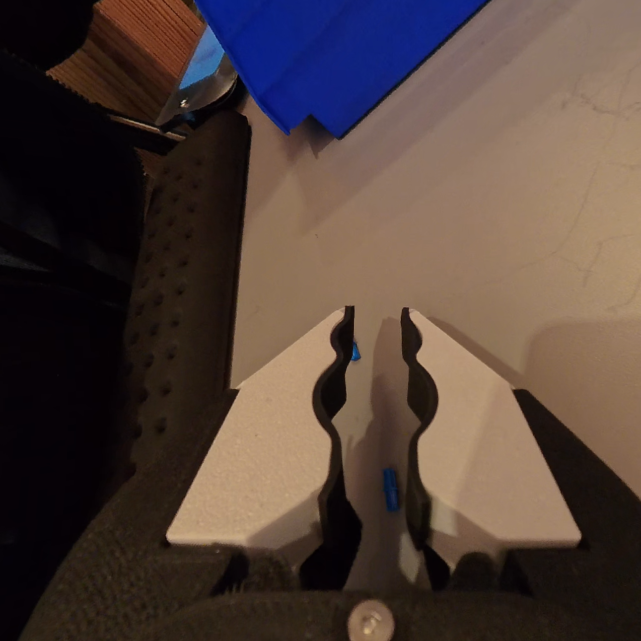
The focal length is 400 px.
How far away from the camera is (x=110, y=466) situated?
249 millimetres

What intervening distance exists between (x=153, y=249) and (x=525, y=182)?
255 mm

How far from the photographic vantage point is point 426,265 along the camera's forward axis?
180 mm

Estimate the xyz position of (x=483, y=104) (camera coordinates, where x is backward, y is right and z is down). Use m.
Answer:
(-0.191, 0.080, -0.103)

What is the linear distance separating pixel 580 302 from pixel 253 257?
19.5 cm

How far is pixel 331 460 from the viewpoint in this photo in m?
0.075

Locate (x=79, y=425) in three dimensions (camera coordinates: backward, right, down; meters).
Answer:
(-0.267, -0.145, 0.066)

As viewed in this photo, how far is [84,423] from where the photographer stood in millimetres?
270

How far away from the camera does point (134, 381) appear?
0.266 metres

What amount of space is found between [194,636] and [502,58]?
9.57 inches

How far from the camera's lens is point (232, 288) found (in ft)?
0.871

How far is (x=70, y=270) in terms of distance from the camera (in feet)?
0.978

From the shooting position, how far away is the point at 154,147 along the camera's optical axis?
476 millimetres

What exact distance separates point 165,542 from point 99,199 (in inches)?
12.96

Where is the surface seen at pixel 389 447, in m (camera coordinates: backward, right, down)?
(-0.159, 0.030, 0.053)

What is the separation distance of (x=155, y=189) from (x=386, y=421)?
0.282 meters

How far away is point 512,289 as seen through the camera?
149 millimetres
